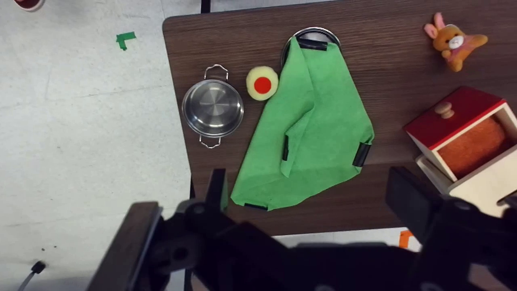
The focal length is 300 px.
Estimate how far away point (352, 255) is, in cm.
8.9
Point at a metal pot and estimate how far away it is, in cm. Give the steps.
Location: (213, 108)
Edges: (200, 81), (227, 135)
Span in the image = √((227 − 200)² + (135 − 81)²) = 60 px
Real span ≈ 10.2 cm
Distance = focal length × real span ÷ span in the image = 300 × 10.2 ÷ 60 = 51.0 cm
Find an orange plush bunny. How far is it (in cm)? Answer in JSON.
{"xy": [448, 40], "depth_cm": 46.1}
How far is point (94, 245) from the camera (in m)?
1.70
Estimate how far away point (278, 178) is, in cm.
59.6
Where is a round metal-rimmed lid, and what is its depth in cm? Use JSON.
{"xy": [317, 34], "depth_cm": 47.9}
